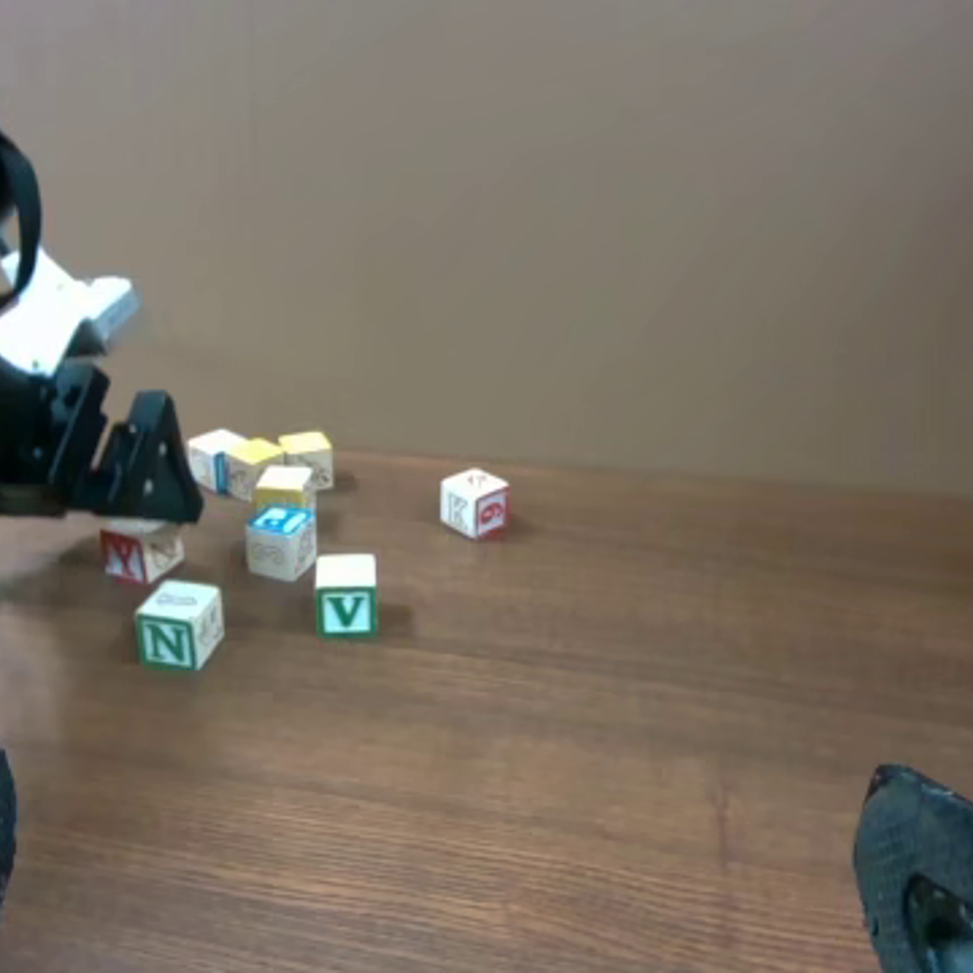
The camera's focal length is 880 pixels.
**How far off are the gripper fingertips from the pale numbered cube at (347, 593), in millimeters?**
~341 millimetres

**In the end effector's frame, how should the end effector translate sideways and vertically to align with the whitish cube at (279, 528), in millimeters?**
89 millimetres left, then 151 millimetres down

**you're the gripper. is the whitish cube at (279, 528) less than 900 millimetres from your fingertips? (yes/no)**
yes

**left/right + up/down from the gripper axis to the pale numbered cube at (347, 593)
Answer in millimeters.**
46 millimetres left, then 157 millimetres down

